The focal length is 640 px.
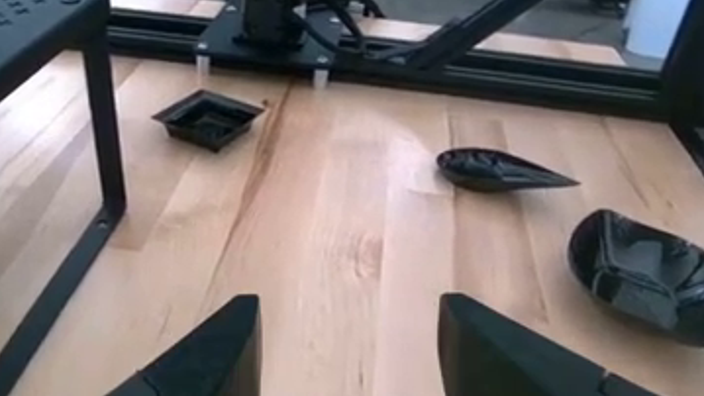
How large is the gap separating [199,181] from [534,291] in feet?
0.735

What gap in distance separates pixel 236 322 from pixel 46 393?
229 mm

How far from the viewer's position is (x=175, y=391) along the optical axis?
6.8cm

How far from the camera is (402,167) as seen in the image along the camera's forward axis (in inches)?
18.50

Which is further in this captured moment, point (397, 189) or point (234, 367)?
point (397, 189)

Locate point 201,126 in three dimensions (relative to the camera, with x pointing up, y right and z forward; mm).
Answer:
(53, -114, 469)

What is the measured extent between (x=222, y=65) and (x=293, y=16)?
0.254ft

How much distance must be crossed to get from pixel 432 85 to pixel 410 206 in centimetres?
19.0

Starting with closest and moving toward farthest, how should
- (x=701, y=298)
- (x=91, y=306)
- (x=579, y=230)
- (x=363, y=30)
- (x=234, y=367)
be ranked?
(x=234, y=367)
(x=91, y=306)
(x=701, y=298)
(x=579, y=230)
(x=363, y=30)

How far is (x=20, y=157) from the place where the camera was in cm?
42.5

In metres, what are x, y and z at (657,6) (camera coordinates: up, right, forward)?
(0.906, 1.443, 3.161)

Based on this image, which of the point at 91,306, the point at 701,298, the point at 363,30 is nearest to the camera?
the point at 91,306

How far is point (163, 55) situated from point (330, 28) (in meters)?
0.162

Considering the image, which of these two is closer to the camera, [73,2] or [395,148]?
[73,2]

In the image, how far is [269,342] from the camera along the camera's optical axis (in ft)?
1.031

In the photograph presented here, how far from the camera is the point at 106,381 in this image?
0.921 feet

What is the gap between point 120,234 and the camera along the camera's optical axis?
369mm

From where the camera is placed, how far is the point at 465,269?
382 mm

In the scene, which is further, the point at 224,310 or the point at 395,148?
the point at 395,148

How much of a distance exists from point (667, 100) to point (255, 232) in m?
0.398

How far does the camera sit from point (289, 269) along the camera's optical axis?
14.26 inches

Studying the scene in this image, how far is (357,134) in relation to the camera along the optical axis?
506 millimetres

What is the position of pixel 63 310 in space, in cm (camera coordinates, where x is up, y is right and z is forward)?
(-5.8, -14.9, 31.3)
